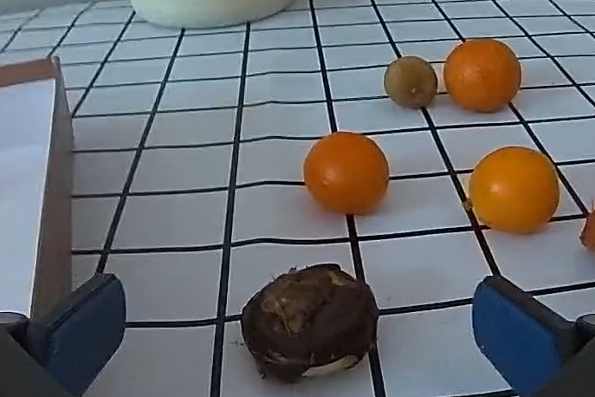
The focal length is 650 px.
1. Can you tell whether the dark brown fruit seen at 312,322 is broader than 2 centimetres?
yes
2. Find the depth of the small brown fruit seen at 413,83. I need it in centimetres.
About 32.3 centimetres.
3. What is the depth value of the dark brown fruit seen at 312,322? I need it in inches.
6.9 inches from the camera.
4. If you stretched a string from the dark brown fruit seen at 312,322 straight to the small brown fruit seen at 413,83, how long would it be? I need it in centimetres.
It comes to 17.5 centimetres.
